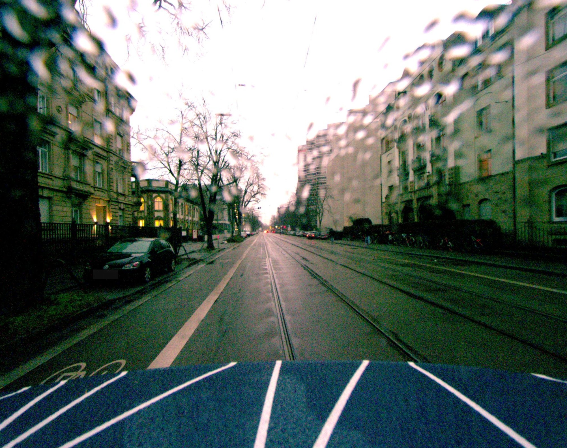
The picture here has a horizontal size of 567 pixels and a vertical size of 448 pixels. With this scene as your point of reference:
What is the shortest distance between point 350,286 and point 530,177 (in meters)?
17.5

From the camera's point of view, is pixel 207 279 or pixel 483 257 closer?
pixel 207 279

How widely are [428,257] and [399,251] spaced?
393 cm

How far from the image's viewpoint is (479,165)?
21.1 m

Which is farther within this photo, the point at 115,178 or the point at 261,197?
the point at 261,197

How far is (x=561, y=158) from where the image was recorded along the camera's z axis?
706 inches

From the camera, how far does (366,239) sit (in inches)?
1006

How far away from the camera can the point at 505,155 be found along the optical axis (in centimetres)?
1880

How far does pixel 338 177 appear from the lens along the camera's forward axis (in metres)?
66.2

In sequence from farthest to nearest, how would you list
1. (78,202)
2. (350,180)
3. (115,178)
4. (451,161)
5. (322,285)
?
(350,180)
(115,178)
(451,161)
(78,202)
(322,285)

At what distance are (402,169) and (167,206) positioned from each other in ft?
110

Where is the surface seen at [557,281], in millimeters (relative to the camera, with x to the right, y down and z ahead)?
(8261, 1753, 7868)

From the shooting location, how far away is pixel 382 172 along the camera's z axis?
37811 mm

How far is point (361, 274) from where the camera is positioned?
926 centimetres

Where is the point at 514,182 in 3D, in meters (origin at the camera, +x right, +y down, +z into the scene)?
(15.86, -2.84, 18.12)

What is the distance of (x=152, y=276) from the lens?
8.61 metres

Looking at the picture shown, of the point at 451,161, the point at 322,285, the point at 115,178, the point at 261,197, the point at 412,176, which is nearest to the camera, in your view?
the point at 322,285

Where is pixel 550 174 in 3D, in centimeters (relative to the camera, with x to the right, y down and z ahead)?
(1612, -293, 1597)

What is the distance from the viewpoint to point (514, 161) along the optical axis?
18.1 m

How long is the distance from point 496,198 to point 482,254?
8.97m

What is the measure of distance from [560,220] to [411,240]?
803cm

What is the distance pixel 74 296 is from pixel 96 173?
2024 centimetres

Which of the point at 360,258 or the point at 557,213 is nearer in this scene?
the point at 360,258
